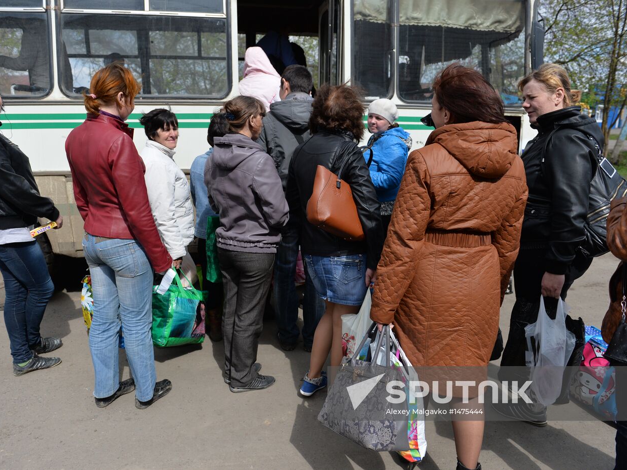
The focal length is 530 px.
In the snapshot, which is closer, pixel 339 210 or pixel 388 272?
pixel 388 272

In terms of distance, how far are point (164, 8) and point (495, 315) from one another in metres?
3.84

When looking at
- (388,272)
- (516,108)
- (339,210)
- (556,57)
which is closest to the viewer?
(388,272)

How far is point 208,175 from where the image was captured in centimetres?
332

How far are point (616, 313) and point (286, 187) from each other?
2.09 m

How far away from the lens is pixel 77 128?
2.84 metres

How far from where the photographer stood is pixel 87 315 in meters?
3.73

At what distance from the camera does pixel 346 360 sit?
233 centimetres

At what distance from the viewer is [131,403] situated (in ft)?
10.8

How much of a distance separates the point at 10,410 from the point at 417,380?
252 cm

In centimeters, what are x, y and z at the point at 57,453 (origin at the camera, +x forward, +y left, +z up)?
(280, 136, -116)

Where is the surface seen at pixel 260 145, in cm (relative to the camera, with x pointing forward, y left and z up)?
(315, 32, 53)

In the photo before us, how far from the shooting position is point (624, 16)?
41.4 ft

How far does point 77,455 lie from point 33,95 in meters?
3.20

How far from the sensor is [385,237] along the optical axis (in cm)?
328

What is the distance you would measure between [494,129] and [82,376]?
311 cm

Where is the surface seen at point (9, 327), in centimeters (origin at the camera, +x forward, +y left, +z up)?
(357, 207, -63)

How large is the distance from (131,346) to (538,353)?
7.47ft

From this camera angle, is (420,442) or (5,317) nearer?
(420,442)

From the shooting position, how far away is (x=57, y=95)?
4582 mm

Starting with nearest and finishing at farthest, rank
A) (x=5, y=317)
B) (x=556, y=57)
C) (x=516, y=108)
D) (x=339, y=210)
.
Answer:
(x=339, y=210) < (x=5, y=317) < (x=516, y=108) < (x=556, y=57)

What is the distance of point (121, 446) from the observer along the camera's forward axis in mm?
2859

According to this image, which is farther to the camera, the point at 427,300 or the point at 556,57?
the point at 556,57
